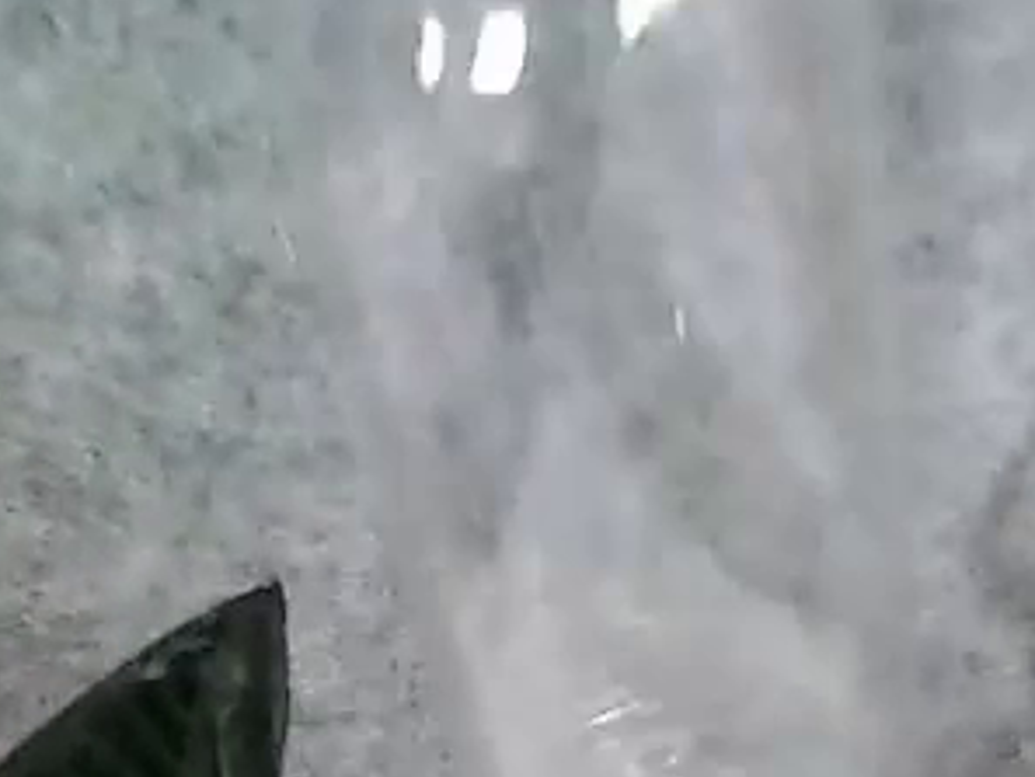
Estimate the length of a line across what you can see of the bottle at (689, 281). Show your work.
Actual span ≈ 4.9 cm
Opposite edges: (352, 300), (878, 271)
Apparent span = √((878 − 352)² + (300 − 271)²) = 527 px
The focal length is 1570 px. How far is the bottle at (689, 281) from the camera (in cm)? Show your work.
Depth = focal length × actual span ÷ apparent span = 1570 × 4.9 ÷ 527 = 14.6 cm
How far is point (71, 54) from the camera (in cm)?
14.1
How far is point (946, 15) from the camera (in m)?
0.129
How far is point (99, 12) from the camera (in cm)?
13.9
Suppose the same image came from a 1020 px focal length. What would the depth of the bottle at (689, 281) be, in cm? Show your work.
Depth = focal length × actual span ÷ apparent span = 1020 × 4.9 ÷ 527 = 9.5 cm
